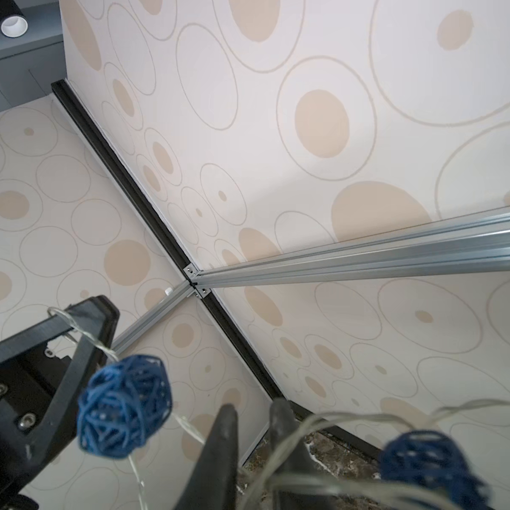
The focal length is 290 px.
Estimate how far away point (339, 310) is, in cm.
42.0
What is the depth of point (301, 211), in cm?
35.1
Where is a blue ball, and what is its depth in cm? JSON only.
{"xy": [126, 399], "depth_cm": 9.5}
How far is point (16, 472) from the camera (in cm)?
14.2
